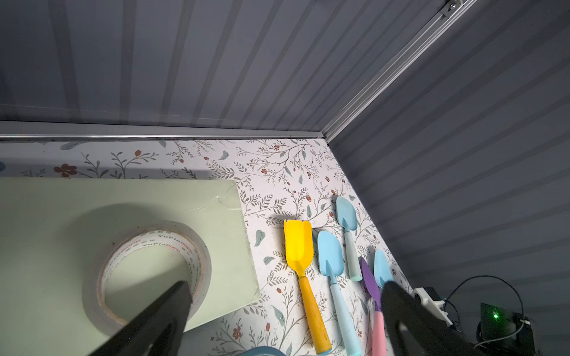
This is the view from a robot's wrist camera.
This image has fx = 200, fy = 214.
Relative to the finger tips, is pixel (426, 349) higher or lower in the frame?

In the frame, pixel (426, 349) appears lower than the finger tips.

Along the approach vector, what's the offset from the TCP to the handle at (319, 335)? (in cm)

Around 10.6 centimetres forward.

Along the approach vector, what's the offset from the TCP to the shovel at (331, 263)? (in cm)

Around 22.7 centimetres forward.

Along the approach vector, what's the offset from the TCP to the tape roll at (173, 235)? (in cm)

Around 10.3 centimetres forward.

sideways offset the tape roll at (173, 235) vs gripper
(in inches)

About 4.7 inches left.

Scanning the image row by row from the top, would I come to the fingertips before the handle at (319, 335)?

Yes.

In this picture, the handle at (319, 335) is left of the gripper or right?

Confirmed: right.

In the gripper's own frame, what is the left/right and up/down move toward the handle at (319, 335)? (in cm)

Shift 5.3 centimetres right and 24.9 centimetres down.

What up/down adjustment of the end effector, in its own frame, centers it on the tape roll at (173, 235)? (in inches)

You'd move 2.4 inches down.

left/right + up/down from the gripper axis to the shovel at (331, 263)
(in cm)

Move the gripper 9.6 centimetres right and 24.4 centimetres down.

